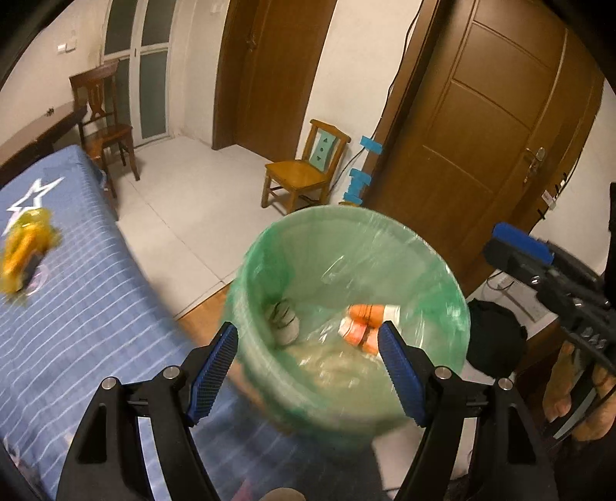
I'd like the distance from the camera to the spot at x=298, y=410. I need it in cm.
13.8 centimetres
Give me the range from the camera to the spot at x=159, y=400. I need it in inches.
2.1 inches
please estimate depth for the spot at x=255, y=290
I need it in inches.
7.3 inches
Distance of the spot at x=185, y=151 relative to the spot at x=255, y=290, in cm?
201.6 centimetres
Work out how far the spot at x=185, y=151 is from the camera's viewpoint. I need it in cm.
164.5 centimetres
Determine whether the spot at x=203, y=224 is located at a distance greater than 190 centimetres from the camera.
no
